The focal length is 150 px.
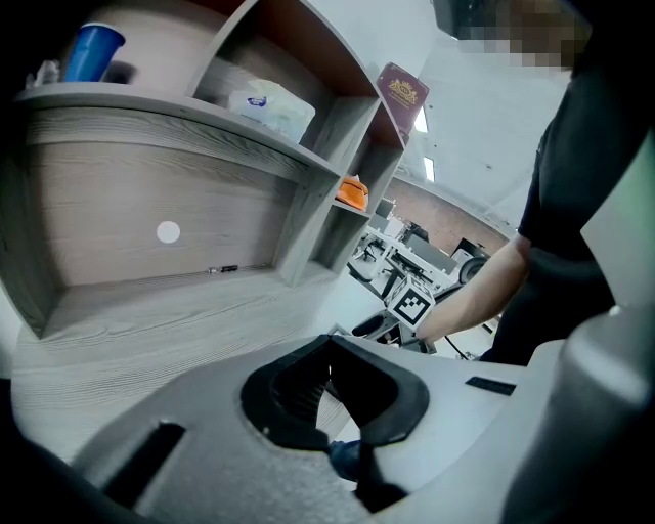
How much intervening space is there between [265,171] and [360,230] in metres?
0.395

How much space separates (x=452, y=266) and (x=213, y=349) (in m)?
2.794

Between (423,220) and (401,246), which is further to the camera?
(423,220)

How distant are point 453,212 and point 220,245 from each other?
5.558m

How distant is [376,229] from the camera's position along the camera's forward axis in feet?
8.580

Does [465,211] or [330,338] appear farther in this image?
[465,211]

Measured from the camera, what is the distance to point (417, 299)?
9.83 inches

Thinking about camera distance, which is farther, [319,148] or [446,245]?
[446,245]

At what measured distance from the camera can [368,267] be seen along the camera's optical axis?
3185 mm

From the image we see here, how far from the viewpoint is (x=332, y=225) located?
644 mm

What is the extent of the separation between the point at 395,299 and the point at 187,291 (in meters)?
0.441

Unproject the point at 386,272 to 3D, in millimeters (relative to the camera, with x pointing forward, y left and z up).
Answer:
(3414, -1390, -309)

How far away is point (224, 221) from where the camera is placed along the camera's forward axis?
0.327 meters

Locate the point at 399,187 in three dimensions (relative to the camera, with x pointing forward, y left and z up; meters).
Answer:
(4.435, -2.364, 2.301)

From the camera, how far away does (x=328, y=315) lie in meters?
0.422

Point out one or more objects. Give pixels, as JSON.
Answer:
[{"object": "blue cup", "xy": [91, 50]}, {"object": "tissue pack", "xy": [268, 106]}]

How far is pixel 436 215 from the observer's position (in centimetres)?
402.4

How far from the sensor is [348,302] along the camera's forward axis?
518 millimetres
